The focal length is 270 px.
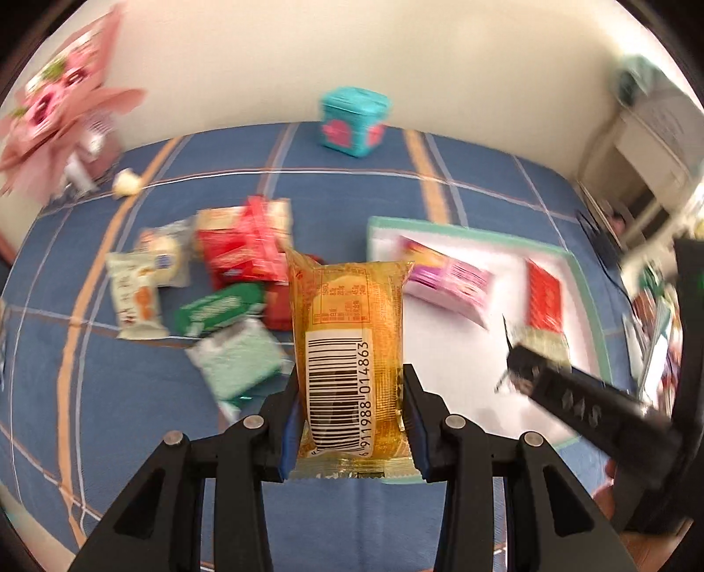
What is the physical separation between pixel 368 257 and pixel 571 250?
0.345 metres

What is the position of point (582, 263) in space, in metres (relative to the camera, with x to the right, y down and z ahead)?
(0.371, -0.062, 0.313)

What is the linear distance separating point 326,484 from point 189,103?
604mm

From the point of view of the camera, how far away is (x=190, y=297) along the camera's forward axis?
229mm

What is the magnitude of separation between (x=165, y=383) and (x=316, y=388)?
185 millimetres

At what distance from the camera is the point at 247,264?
19.9 centimetres

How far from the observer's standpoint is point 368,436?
9.0cm

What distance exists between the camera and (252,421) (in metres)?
0.075

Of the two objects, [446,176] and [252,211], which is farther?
[446,176]

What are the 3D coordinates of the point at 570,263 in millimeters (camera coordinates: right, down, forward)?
(304, -55, 282)

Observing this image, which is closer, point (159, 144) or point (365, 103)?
point (365, 103)

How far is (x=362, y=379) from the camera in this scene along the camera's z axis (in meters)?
0.093

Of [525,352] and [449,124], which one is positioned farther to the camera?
[449,124]

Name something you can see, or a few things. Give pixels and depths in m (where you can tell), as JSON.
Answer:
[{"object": "yellow pack", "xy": [348, 352], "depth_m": 0.095}, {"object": "blue plaid cloth", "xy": [132, 418], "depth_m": 0.170}, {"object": "pink bouquet", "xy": [62, 110]}, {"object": "teal box", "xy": [354, 121], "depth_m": 0.290}]

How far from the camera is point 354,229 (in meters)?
0.278

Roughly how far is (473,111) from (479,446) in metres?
0.550

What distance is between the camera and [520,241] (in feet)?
0.891

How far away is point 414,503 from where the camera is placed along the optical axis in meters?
0.170
